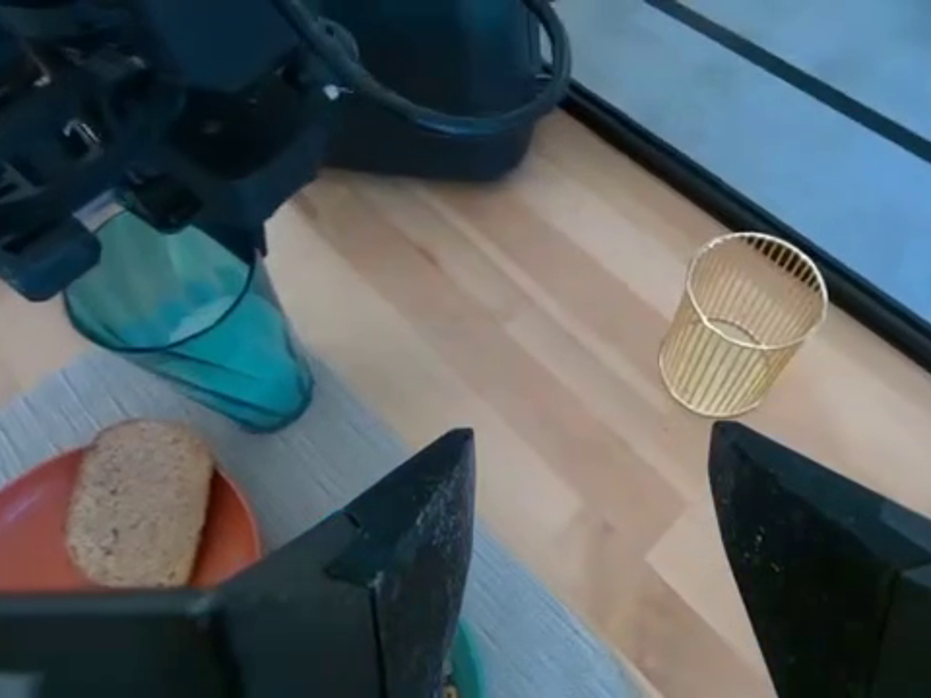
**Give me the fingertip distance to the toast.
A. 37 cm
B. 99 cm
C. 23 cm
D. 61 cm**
A

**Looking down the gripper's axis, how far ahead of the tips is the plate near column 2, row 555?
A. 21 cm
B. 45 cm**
A

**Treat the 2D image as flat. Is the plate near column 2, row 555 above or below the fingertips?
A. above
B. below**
B

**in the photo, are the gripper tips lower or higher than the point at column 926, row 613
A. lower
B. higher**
B

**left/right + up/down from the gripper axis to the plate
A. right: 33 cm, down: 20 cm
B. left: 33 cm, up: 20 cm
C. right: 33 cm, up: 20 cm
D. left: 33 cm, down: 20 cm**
D

